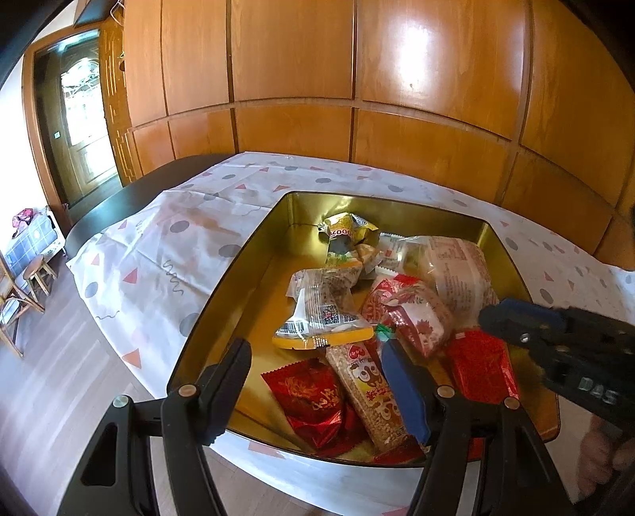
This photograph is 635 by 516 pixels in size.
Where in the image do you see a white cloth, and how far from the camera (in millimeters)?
[158, 246], 284 millimeters

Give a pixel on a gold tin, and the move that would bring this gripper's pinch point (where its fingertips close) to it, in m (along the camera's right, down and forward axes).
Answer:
(254, 254), offset (-0.061, -0.058, 0.108)

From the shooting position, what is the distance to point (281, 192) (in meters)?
0.412

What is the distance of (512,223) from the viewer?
375 mm

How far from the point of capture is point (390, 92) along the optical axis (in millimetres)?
405

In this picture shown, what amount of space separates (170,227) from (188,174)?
0.334m

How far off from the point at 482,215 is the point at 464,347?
34.5 centimetres

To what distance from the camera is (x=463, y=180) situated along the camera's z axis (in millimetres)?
459

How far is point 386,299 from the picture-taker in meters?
0.197

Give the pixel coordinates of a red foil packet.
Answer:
(313,401)

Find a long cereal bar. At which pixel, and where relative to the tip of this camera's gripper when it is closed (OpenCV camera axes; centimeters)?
(368, 392), offset (3.5, 4.1, 1.4)

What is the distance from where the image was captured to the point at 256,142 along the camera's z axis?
2.089 ft

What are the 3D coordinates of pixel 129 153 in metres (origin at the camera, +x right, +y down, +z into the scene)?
(-1.025, -0.686, 0.923)

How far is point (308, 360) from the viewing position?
176 millimetres

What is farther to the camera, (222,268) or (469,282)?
(222,268)

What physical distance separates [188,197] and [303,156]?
0.346 m

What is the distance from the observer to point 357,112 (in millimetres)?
472

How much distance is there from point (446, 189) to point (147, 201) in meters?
0.679

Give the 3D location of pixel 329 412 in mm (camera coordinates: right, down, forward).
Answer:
(9, 85, 137)

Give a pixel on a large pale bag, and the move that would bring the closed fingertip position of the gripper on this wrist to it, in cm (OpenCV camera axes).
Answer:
(456, 270), offset (12.2, -4.1, 5.7)

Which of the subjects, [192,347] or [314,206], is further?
[314,206]
